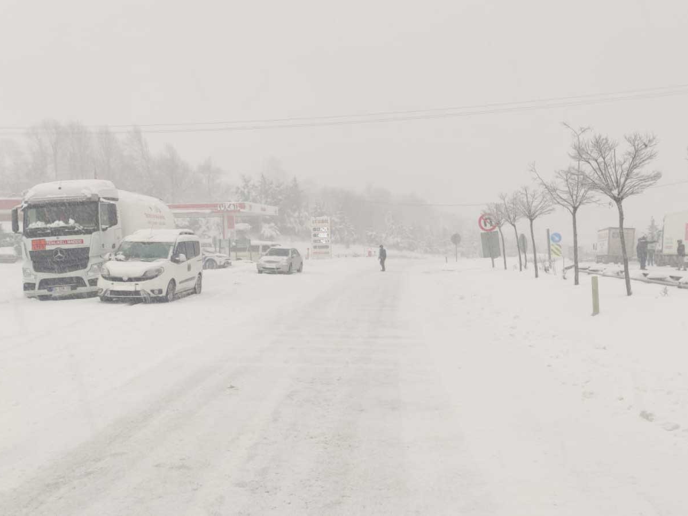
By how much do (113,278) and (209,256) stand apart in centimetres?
2168

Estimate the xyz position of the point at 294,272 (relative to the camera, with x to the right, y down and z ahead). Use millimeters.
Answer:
(-2899, 869, 29603)

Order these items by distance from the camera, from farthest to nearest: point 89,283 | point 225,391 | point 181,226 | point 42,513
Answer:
1. point 181,226
2. point 89,283
3. point 225,391
4. point 42,513

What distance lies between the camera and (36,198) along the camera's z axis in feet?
51.3

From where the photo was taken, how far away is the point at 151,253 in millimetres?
15394

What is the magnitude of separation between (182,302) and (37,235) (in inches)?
190

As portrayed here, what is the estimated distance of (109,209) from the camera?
635 inches

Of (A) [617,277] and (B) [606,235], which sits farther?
(B) [606,235]

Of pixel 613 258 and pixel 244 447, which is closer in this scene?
pixel 244 447

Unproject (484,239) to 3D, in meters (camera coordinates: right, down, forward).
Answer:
(10.11, -1.36, 36.33)

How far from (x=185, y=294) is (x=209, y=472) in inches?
535

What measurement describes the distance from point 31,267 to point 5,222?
53420 millimetres

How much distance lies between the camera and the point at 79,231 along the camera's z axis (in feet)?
50.7

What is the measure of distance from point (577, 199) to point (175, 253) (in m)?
13.8

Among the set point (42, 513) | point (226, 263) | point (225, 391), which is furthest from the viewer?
point (226, 263)

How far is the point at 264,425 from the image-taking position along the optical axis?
4.80m

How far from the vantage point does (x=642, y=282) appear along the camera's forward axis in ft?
52.1

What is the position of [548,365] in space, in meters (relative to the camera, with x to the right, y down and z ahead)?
(2.91, 1.53, 7.17)

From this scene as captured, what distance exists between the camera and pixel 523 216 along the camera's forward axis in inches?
1130

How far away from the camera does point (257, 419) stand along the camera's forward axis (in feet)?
16.2

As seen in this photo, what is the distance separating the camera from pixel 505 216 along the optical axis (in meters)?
33.6

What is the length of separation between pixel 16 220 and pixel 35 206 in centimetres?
68

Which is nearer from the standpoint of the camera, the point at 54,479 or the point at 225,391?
the point at 54,479
